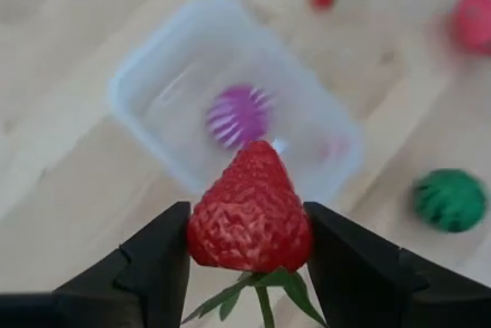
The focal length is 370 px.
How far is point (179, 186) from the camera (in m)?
0.331
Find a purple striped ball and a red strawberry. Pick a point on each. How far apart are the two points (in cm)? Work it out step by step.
Purple striped ball: pixel (239, 115), depth ≈ 30.0 cm
Red strawberry: pixel (250, 222), depth ≈ 8.5 cm
Gap in the image plane ≈ 5.1 cm
Depth gap = 30.0 - 8.5 = 21.5 cm
Distance = sqrt(gap in the image plane^2 + depth gap^2) = sqrt(5.1^2 + 21.5^2) = 22.1 cm
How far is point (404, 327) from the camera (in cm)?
5.9
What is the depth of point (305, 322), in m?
0.343
